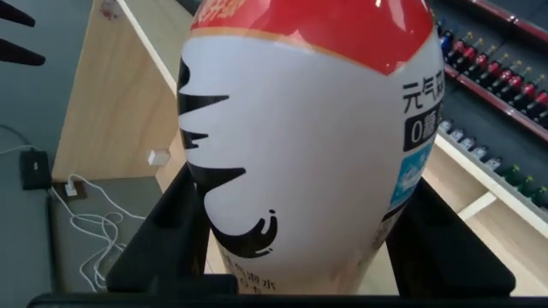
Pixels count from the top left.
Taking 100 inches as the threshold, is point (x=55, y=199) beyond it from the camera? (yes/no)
No.
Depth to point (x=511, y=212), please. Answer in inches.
23.4
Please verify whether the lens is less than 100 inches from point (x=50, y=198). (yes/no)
Yes.
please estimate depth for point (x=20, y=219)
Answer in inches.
45.6
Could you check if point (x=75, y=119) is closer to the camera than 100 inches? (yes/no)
Yes.
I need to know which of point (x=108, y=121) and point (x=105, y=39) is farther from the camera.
point (x=108, y=121)
